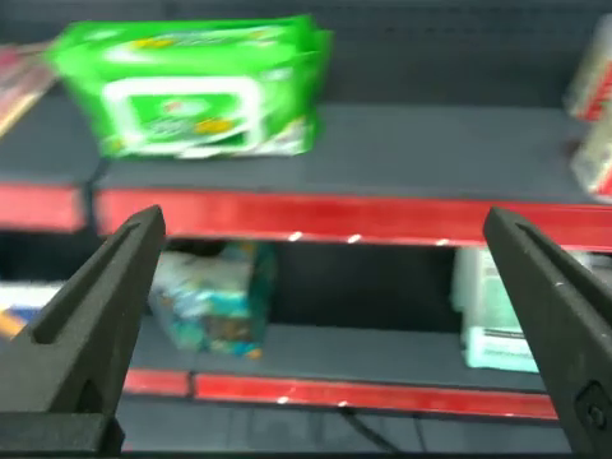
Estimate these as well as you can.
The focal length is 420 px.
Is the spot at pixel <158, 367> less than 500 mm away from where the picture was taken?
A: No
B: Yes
A: No
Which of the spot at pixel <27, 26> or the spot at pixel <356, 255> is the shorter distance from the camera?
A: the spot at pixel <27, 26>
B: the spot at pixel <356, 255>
A: the spot at pixel <27, 26>
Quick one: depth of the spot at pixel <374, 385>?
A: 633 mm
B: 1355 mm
A: 633 mm
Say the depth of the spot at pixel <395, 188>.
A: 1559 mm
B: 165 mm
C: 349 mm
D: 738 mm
C: 349 mm
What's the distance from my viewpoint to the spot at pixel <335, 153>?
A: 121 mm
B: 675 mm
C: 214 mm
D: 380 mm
D: 380 mm
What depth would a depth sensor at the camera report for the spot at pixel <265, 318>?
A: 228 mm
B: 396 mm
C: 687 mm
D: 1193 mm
C: 687 mm
